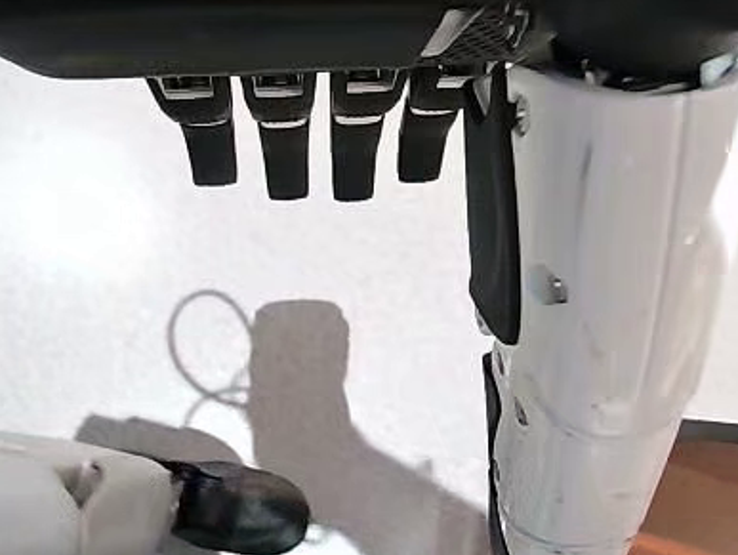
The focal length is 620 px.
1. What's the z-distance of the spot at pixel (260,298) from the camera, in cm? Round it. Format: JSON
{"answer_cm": 52}
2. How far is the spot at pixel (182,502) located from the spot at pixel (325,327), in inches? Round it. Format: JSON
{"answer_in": 7}
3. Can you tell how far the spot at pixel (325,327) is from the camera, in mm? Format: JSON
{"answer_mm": 532}
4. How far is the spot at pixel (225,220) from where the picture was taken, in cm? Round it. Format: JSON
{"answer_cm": 53}
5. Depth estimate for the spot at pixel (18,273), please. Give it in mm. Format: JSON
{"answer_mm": 483}
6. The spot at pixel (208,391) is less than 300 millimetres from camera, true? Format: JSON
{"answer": false}
